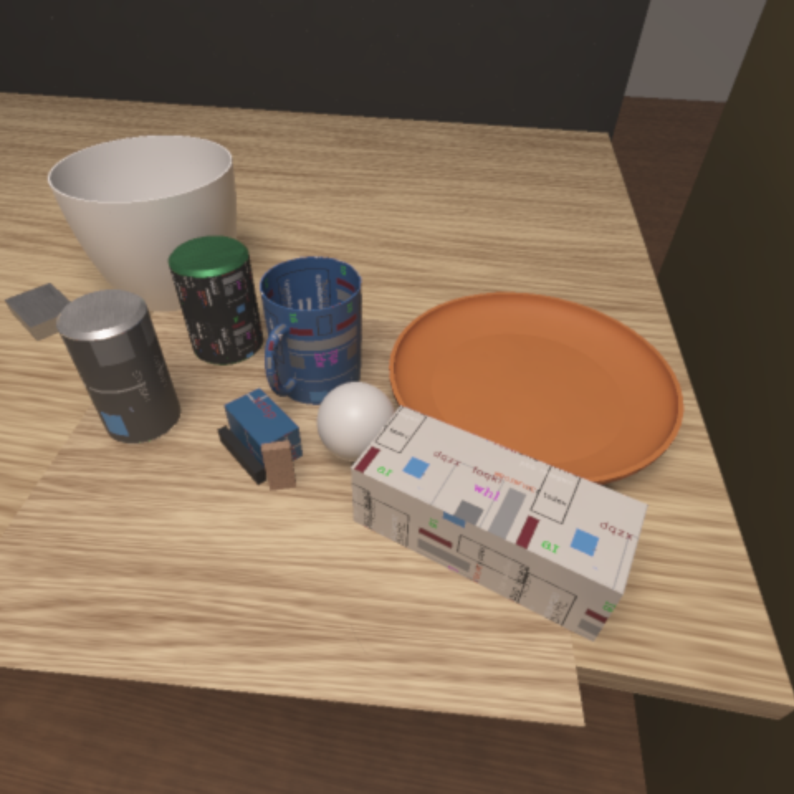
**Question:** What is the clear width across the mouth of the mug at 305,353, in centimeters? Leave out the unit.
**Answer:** 8.6

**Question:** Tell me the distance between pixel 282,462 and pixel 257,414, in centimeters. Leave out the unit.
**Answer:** 5.6

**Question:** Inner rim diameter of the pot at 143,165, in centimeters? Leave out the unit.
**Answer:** 18.2

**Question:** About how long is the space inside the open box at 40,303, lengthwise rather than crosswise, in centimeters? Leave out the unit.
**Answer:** 6.5

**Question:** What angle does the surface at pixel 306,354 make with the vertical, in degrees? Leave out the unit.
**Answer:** 1

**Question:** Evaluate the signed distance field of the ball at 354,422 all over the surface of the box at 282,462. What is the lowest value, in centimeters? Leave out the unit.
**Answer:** 2.9

